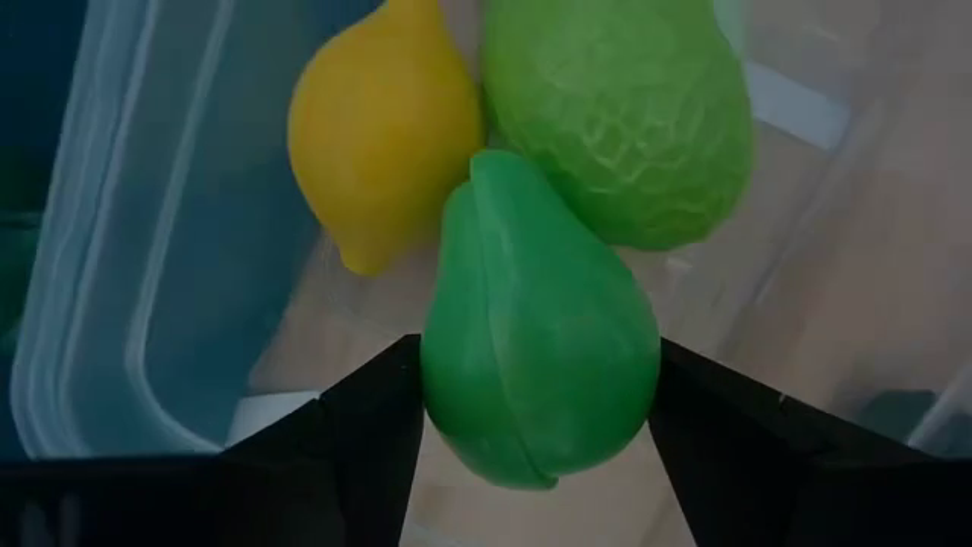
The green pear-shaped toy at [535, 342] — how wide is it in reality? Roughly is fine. 4 centimetres
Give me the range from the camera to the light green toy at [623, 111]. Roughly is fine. 9 centimetres
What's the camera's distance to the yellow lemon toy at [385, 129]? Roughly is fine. 9 centimetres
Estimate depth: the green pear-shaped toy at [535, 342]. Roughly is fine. 8 centimetres
